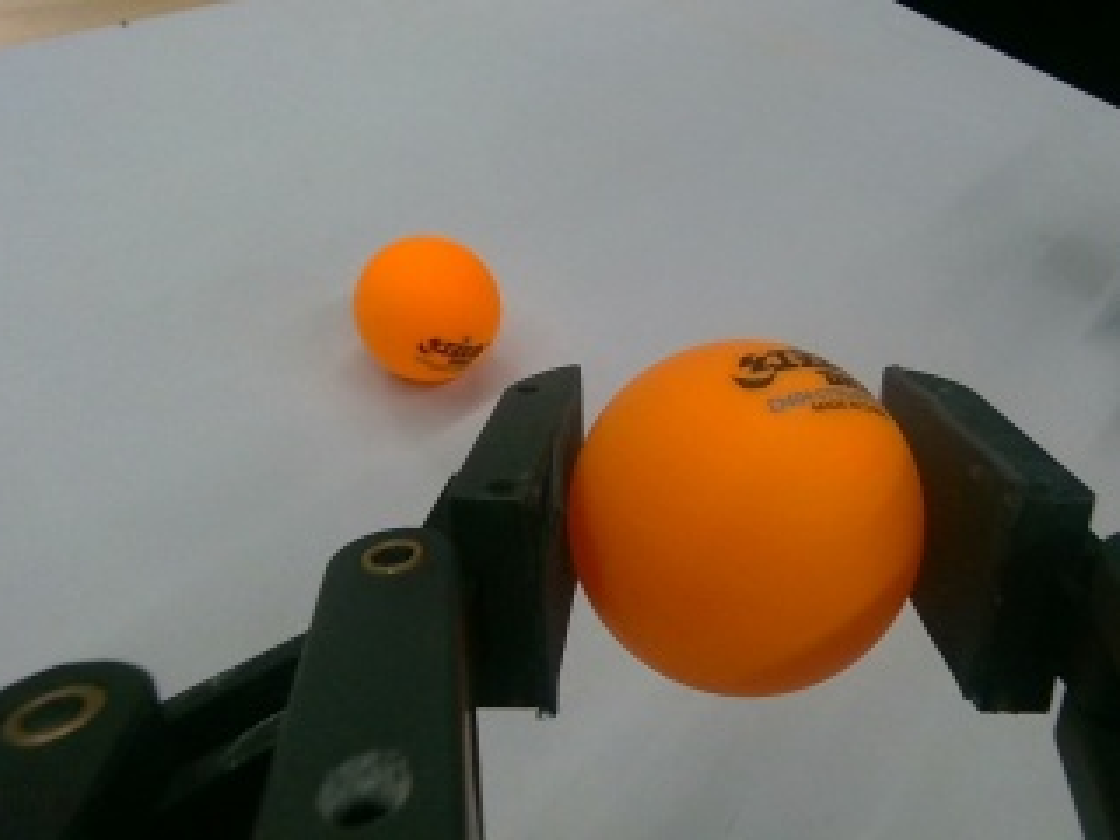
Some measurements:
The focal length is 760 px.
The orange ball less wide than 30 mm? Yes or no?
No
